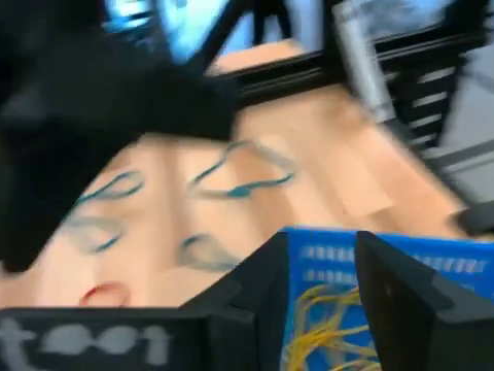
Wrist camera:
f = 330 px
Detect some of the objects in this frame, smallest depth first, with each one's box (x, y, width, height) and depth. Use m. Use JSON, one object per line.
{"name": "red rubber band", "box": [79, 282, 51, 25], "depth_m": 0.265}
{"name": "teal rubber band", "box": [178, 234, 62, 38], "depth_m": 0.280}
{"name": "teal rubber band", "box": [188, 140, 108, 59], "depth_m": 0.363}

